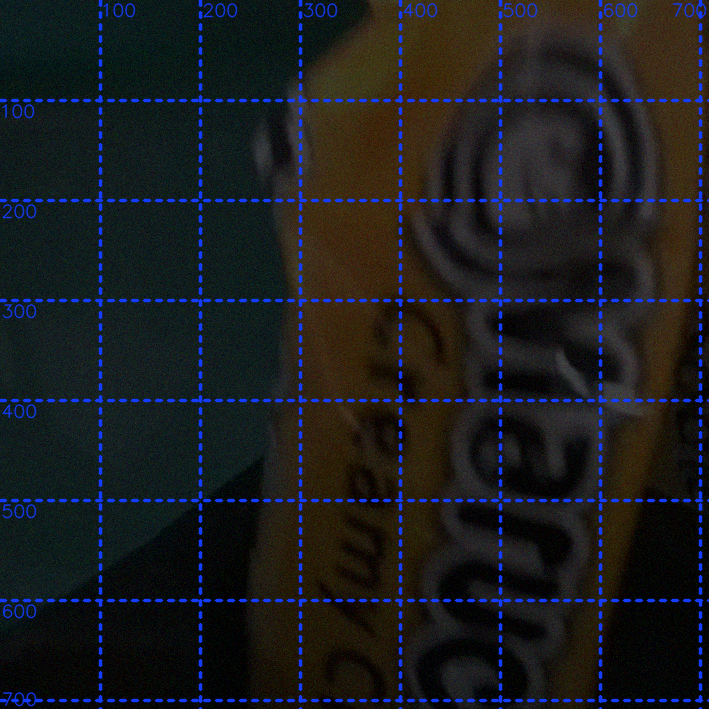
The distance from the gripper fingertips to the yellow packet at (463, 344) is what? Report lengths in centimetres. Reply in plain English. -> The distance separating the yellow packet at (463, 344) from the fingertips is 5.5 centimeters.
